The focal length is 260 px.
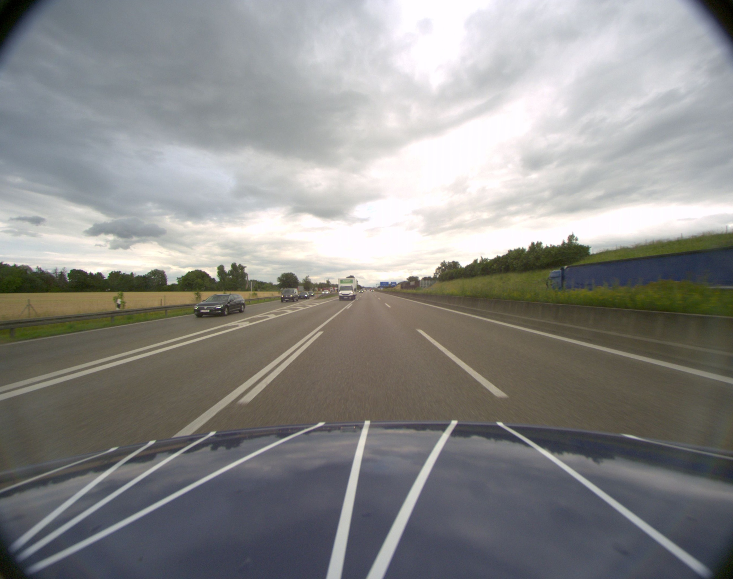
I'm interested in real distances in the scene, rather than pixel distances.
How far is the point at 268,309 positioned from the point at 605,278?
93.3 feet

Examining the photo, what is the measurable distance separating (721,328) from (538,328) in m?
4.67

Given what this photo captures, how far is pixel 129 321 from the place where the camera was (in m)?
15.5

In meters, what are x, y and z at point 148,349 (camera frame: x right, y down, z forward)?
(-6.66, 1.73, 7.81)

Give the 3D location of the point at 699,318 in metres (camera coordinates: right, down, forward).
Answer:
(6.48, 0.50, 5.03)

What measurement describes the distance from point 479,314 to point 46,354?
16.7 metres

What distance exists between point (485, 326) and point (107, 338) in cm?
1510

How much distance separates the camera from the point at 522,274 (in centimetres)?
6606

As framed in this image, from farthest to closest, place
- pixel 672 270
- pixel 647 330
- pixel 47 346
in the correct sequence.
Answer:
1. pixel 672 270
2. pixel 47 346
3. pixel 647 330

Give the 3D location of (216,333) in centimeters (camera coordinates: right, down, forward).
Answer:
(-617, 168, 1049)

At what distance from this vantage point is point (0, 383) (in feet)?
16.6

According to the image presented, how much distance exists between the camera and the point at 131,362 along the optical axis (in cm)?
642

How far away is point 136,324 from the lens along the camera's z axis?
1397cm

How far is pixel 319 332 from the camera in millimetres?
10323

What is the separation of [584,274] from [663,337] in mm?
22444

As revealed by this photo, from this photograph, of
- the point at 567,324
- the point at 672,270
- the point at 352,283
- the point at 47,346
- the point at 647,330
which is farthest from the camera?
the point at 352,283

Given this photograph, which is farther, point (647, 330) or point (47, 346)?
point (47, 346)

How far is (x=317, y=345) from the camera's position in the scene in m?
7.74

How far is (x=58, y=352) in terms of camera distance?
304 inches

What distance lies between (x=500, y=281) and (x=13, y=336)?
7930cm

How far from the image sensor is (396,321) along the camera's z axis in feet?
43.1

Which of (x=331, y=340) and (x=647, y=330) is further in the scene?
(x=331, y=340)

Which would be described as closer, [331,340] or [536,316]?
[331,340]
